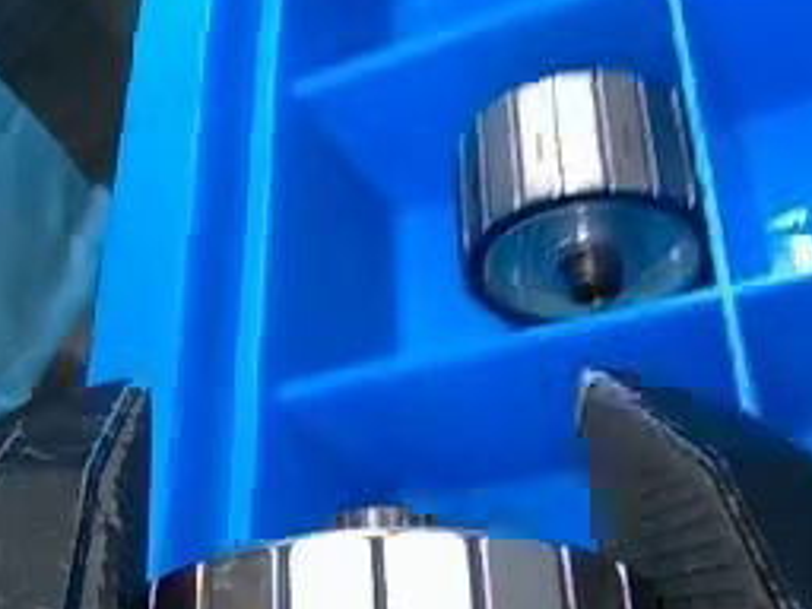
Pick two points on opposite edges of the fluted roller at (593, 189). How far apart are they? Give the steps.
Actual size ≈ 3.0 cm
Endpoints: (458, 213), (695, 172)
Apparent size = sqrt((695 - 458)^2 + (213 - 172)^2) = 241 px
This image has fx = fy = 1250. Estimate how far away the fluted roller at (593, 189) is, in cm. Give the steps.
Distance = focal length * actual size / apparent size = 1250 * 3.0 / 241 = 15.6 cm
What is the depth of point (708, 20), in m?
0.167
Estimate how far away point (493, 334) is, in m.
0.185
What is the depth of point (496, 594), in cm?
7.5
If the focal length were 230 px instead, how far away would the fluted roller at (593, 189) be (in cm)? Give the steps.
Distance = focal length * actual size / apparent size = 230 * 3.0 / 241 = 2.9 cm
